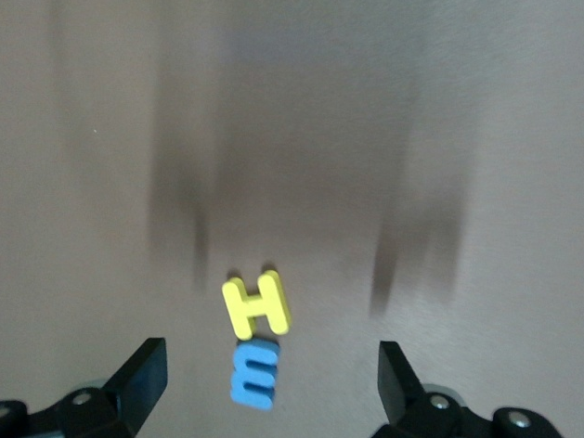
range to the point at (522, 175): 6.0in
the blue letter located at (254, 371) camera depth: 7.5in
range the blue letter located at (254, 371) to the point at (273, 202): 3.6in
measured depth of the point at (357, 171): 6.7in
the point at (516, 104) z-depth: 5.9in
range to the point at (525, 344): 6.5in
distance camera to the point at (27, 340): 9.2in
